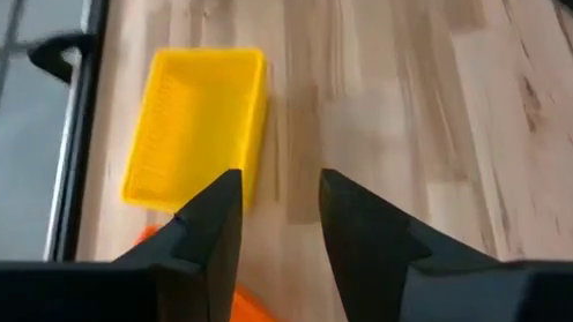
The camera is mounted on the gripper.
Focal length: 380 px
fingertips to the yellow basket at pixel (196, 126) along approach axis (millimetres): 277
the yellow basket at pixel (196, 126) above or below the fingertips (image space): above
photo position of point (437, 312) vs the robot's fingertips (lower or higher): lower
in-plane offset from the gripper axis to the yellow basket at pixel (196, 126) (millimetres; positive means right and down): [-69, 84]
